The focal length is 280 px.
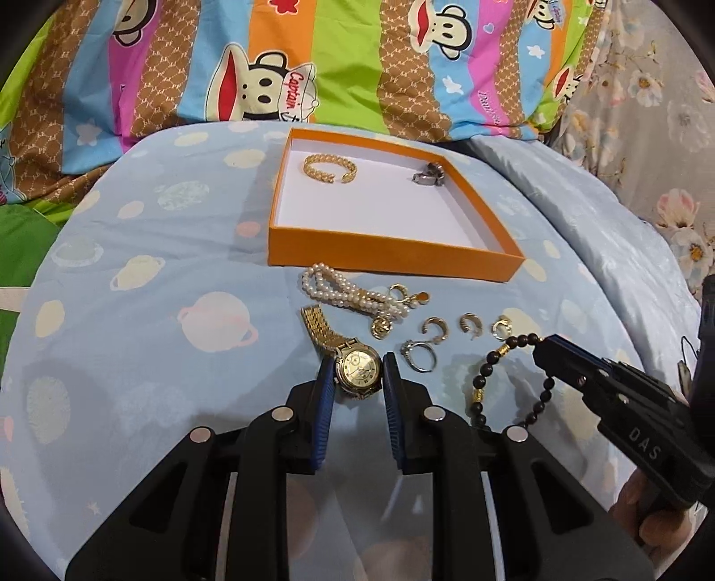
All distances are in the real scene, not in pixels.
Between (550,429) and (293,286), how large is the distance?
0.209 meters

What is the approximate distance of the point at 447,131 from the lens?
482 millimetres

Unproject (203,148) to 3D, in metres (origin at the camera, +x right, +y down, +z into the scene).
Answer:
(-0.195, -0.180, 0.274)

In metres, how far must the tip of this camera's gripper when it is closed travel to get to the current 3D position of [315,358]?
0.028

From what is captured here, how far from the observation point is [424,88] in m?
0.484

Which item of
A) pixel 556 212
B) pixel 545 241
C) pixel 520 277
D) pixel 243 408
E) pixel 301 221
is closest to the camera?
pixel 243 408

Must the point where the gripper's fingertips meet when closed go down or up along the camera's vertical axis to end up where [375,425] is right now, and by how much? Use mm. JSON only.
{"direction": "down", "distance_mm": 35}

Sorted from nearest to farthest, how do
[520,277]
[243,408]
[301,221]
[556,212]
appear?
[243,408], [301,221], [520,277], [556,212]

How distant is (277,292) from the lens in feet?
0.552

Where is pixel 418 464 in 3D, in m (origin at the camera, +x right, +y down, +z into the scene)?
(0.017, 0.049, 0.065)

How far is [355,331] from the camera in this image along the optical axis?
0.164m

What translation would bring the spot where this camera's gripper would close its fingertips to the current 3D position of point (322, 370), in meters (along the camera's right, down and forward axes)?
(-0.014, -0.003, -0.024)

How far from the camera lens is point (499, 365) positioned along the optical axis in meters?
0.169

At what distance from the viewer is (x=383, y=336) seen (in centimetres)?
16.5

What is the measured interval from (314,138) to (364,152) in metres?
0.066

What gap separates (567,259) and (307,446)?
1.332 feet

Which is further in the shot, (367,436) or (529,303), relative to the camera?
(529,303)

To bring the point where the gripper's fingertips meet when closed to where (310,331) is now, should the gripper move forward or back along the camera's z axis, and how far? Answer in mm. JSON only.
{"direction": "forward", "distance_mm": 24}

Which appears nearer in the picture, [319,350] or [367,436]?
[367,436]

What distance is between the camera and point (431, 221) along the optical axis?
10.36 inches

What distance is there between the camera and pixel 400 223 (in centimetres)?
24.7

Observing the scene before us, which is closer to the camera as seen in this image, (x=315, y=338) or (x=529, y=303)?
(x=315, y=338)

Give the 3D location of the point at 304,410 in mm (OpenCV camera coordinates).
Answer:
(-17, 39, 83)

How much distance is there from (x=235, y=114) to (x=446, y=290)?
0.462m

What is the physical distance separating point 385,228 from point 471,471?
21.0 centimetres

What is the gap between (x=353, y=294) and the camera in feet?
0.558
